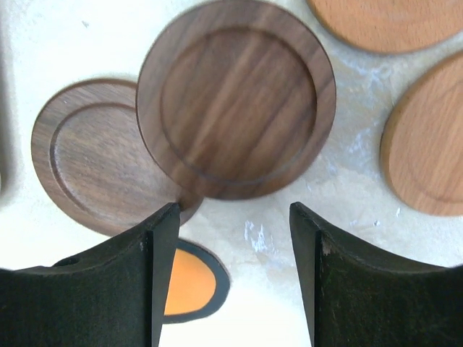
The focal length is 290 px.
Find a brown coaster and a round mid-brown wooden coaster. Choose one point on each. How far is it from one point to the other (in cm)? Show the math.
Brown coaster: pixel (422, 142), depth ~ 13.8 cm
Round mid-brown wooden coaster: pixel (236, 90), depth ~ 12.6 cm
Gap in the image plane ~ 9.3 cm
Depth gap = 13.8 - 12.6 = 1.2 cm
Total distance = sqrt(gap in the image plane**2 + depth gap**2) = sqrt(9.3**2 + 1.2**2) = 9.4 cm
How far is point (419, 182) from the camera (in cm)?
14.8
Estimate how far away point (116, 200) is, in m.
0.16
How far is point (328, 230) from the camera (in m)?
0.10
